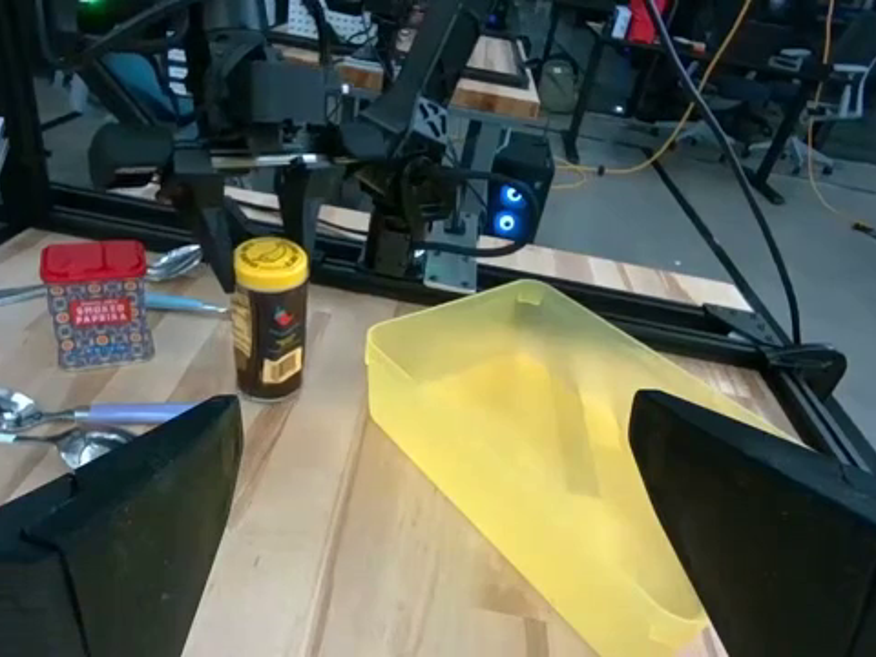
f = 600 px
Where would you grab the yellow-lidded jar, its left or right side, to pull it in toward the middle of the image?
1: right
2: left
1
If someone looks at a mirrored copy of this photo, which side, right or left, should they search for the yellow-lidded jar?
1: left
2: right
2
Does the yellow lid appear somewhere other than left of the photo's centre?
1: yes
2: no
2
